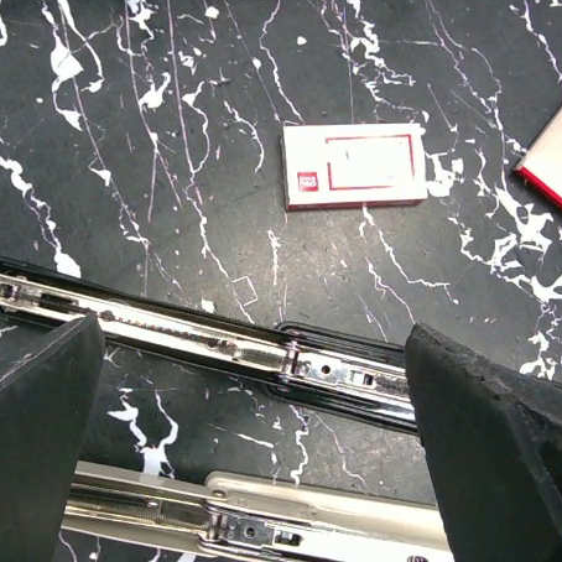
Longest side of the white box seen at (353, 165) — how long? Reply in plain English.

Somewhere around 6.9 cm.

